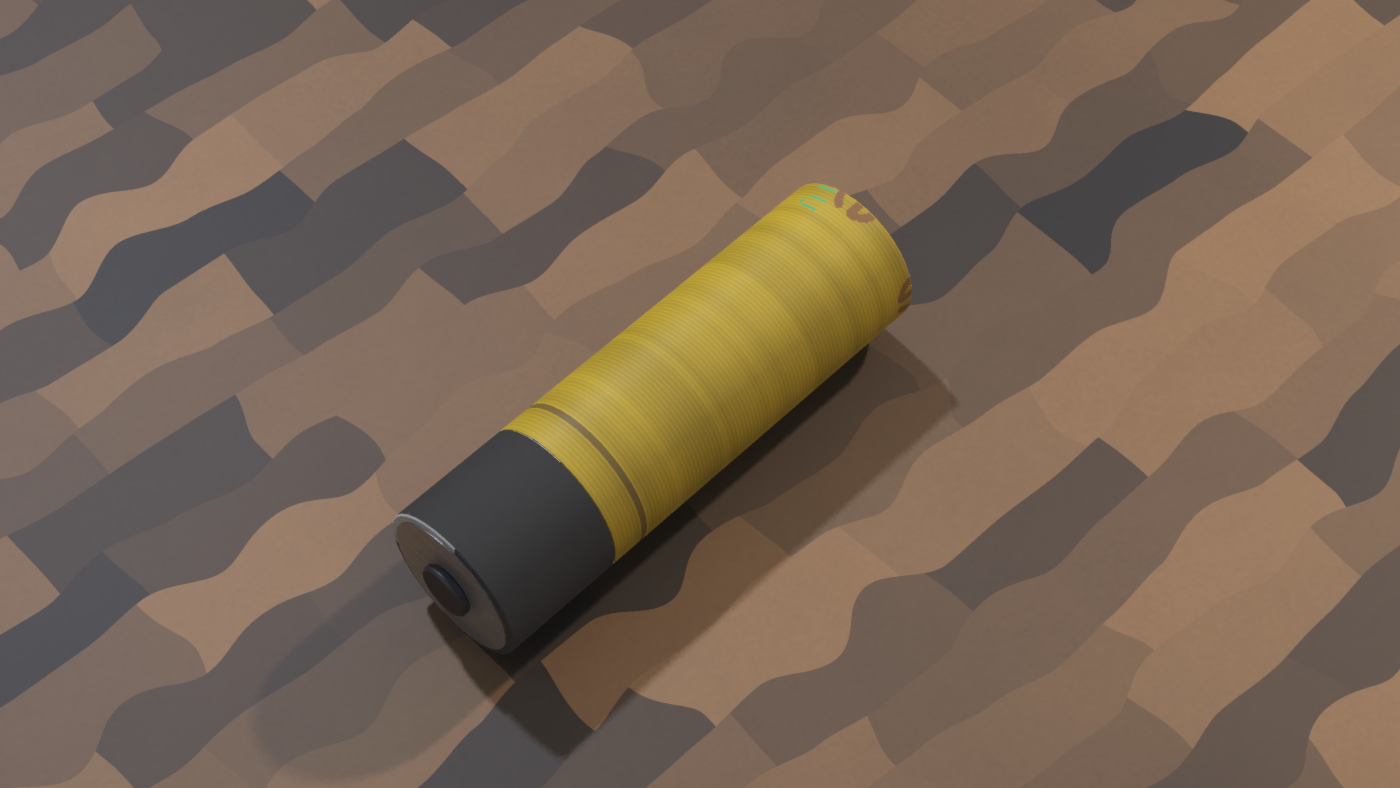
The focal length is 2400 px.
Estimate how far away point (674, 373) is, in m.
0.286
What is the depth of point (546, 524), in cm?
27.6
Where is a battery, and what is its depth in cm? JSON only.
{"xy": [652, 417], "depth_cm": 28.4}
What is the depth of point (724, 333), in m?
0.290
